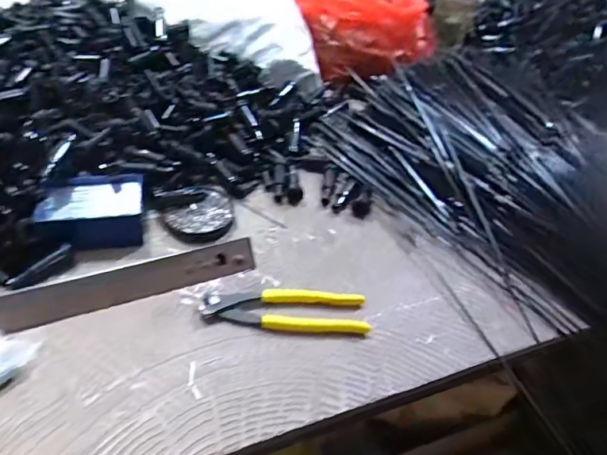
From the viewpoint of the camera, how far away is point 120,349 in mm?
420

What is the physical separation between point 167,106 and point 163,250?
233mm

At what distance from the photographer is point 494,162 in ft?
2.096

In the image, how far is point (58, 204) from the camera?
511 mm

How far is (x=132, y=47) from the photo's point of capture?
2.078 feet

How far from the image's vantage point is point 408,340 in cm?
48.2

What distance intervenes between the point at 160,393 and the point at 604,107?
0.922 meters

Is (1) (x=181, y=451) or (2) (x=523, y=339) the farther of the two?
(2) (x=523, y=339)

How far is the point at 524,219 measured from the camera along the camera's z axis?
610mm

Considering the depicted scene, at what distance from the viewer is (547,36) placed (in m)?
1.012

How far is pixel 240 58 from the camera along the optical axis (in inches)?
29.18

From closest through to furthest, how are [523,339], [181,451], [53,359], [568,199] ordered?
[181,451] → [53,359] → [523,339] → [568,199]

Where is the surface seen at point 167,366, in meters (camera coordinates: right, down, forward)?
(-0.122, 0.125, 0.411)

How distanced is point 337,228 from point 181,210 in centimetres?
19.6

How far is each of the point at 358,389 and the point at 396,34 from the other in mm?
646

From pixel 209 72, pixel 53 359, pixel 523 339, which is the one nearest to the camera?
pixel 53 359

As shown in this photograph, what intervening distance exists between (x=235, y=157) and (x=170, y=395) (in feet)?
1.108

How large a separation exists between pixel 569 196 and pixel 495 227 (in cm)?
9.5

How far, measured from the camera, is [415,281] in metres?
0.543

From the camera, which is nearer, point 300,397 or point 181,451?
point 181,451

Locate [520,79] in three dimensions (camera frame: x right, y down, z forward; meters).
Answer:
(0.347, -0.238, 0.785)

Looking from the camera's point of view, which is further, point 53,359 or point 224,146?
point 224,146

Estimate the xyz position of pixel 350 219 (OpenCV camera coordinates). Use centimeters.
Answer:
(5.9, -1.1, 60.8)
